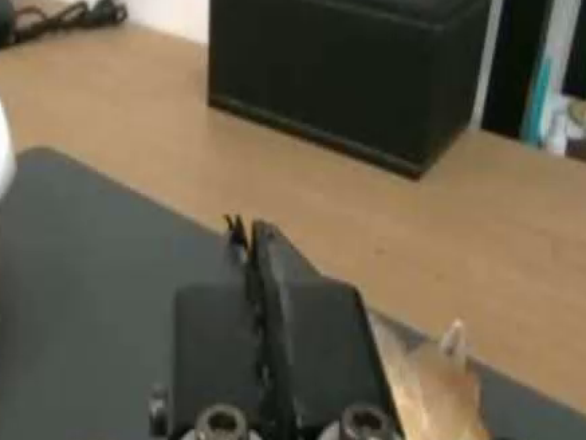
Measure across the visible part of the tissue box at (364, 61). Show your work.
Actual size ≈ 22.4 cm
Edge pixels: (209, 32), (476, 82)
Apparent size = sqrt((476 - 209)^2 + (82 - 32)^2) = 272 px
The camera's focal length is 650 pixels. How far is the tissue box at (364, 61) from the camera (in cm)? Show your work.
Distance from the camera = focal length * actual size / apparent size = 650 * 22.4 / 272 = 53.5 cm
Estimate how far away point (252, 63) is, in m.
0.551
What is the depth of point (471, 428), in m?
0.235
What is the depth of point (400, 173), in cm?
50.0
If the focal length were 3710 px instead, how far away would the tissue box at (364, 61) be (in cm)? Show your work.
Distance from the camera = focal length * actual size / apparent size = 3710 * 22.4 / 272 = 305.5 cm
